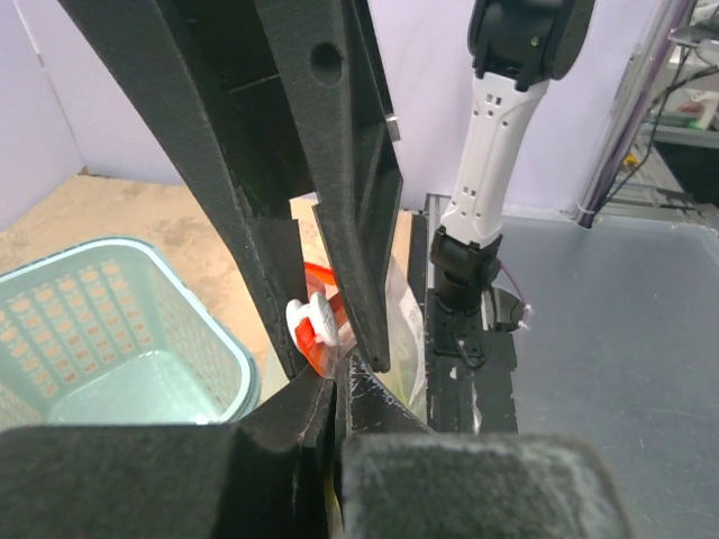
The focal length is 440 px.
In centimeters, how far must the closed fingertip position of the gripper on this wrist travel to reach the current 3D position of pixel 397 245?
63.1

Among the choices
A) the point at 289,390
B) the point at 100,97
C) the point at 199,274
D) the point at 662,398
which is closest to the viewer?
the point at 289,390

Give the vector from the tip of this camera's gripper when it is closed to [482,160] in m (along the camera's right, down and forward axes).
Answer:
(0.135, -0.147, 0.323)

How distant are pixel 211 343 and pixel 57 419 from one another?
241 mm

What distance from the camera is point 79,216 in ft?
2.585

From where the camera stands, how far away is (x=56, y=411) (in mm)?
504

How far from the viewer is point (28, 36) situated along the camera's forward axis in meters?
0.768

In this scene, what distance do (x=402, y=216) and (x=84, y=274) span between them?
21.04 inches

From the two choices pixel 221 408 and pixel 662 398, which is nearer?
pixel 221 408

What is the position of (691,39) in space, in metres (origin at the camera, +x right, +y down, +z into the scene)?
(0.413, -0.296, 0.548)

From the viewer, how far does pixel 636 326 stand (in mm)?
646

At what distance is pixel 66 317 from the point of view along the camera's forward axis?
49.4cm

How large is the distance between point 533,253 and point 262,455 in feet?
2.578

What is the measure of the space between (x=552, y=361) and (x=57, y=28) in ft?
3.199

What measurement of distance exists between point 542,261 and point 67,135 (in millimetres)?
952

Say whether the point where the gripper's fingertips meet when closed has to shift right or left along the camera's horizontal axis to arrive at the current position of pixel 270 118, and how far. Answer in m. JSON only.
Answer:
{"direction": "left", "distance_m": 0.019}

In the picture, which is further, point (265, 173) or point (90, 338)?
point (90, 338)

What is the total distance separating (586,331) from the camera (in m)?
0.634

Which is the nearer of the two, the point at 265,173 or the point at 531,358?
the point at 265,173

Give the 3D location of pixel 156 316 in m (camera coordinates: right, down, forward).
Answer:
(-0.258, 0.053, 0.538)

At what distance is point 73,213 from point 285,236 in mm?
850

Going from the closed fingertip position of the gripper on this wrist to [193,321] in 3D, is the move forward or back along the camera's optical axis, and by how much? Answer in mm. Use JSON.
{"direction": "forward", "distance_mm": 285}

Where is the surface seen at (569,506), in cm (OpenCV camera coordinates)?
(1.4, 1.6, 2.9)

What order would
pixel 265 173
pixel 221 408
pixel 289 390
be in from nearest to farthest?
pixel 289 390 → pixel 265 173 → pixel 221 408

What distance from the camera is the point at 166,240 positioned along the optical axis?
2.458 ft

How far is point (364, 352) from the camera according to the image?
4.66 inches

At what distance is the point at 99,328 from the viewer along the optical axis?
0.528 m
